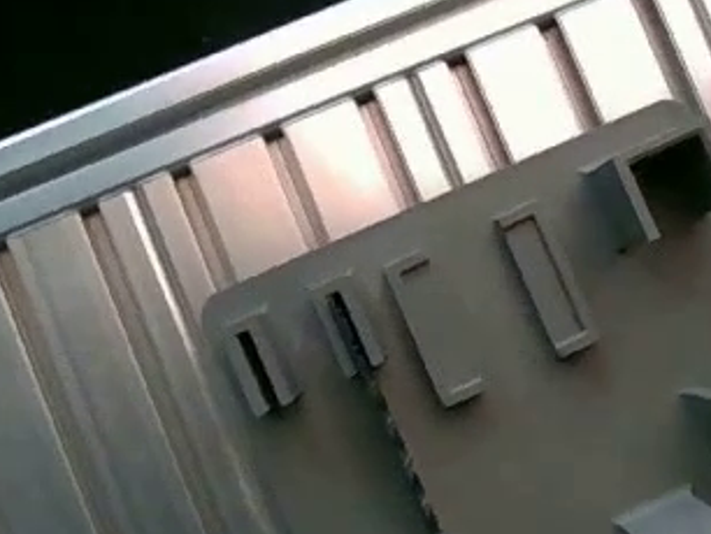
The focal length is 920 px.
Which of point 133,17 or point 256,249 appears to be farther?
point 133,17

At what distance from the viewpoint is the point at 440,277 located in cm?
35.5

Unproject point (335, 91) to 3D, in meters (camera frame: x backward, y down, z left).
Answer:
(-0.369, -0.070, 0.008)

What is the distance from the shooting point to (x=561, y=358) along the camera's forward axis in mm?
356

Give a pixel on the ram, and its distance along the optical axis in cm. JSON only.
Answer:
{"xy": [393, 463], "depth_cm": 35.7}

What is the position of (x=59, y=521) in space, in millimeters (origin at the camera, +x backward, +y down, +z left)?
(-367, 100, 116)

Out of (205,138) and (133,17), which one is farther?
(133,17)

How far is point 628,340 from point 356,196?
0.396 ft

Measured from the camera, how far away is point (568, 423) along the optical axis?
0.36 meters

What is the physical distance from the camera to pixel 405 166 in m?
0.37

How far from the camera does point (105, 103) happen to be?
37.1cm

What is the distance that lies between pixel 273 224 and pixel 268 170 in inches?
0.85

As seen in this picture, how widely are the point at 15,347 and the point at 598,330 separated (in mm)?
230

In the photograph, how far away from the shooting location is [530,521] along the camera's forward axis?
0.35 meters

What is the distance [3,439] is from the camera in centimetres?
36.8

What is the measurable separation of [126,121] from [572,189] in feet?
0.59

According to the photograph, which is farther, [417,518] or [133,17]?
[133,17]

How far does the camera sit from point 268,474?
0.36m
